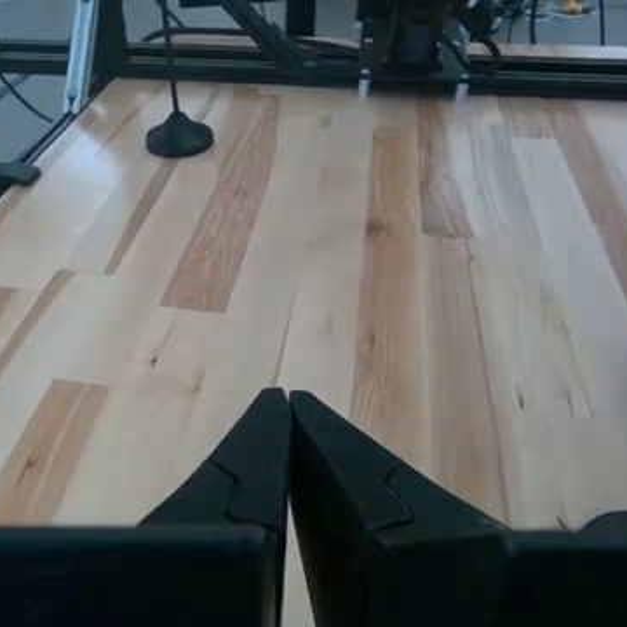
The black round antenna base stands 0.02 metres high.
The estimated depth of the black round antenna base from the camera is 0.54 metres.
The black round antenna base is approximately 0.06 metres in width.
